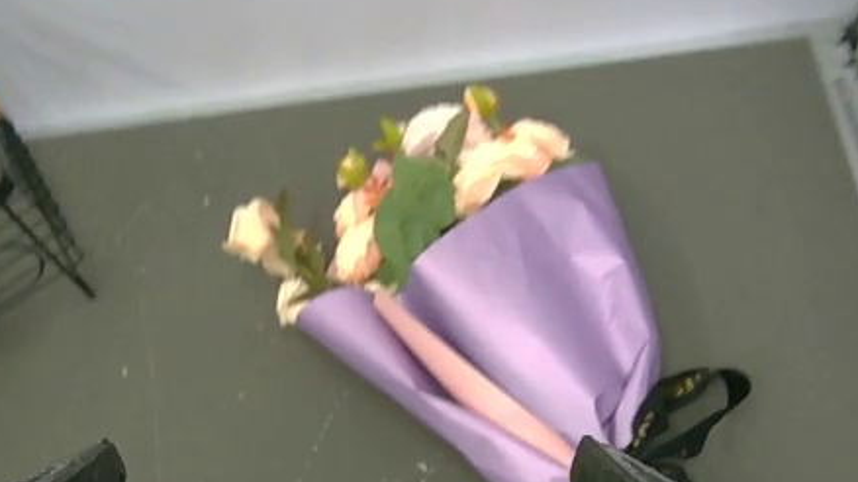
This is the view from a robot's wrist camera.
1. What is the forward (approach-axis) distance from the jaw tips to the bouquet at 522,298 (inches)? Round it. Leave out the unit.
10
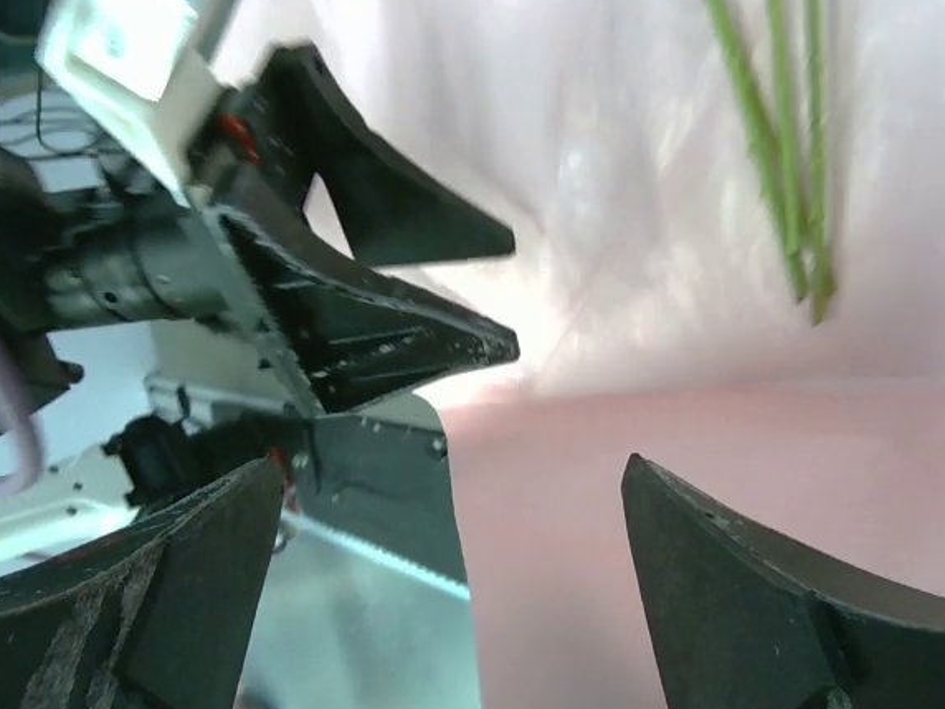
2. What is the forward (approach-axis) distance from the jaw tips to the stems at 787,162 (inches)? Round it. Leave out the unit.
6
